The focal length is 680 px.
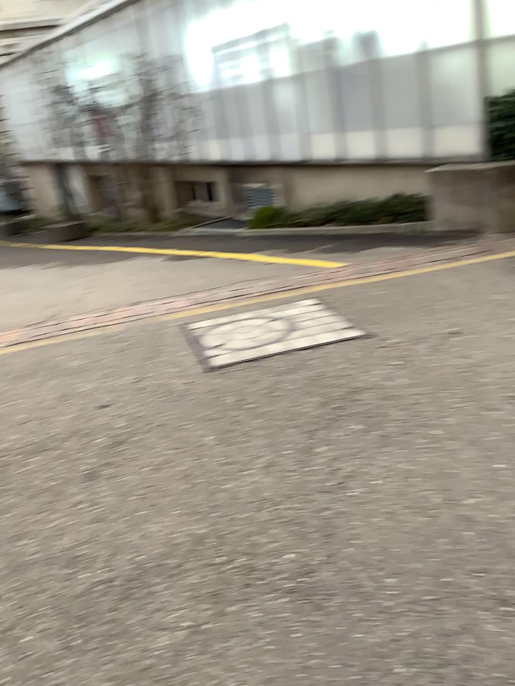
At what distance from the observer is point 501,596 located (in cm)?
214

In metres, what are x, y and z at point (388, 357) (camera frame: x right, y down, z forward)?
(0.79, 0.09, 4.16)

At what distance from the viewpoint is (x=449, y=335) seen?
442 cm

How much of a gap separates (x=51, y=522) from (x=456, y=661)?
1706 mm

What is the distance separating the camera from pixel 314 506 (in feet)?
8.98

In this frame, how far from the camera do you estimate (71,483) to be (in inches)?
125

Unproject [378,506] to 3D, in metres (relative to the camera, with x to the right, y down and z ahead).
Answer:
(0.47, 0.63, 2.67)

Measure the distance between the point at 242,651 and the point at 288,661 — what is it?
0.47ft

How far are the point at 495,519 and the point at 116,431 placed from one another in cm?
197

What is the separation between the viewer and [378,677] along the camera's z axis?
1.90 meters

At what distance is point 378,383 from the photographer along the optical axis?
150 inches

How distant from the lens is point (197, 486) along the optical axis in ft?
9.83

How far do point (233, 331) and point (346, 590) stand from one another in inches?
114

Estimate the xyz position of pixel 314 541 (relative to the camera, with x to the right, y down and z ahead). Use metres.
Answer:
(0.21, 0.72, 2.52)

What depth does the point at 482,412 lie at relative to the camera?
3.31m

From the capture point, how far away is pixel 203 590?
2343 mm

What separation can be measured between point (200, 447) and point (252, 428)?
0.96 feet

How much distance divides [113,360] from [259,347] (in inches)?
40.3
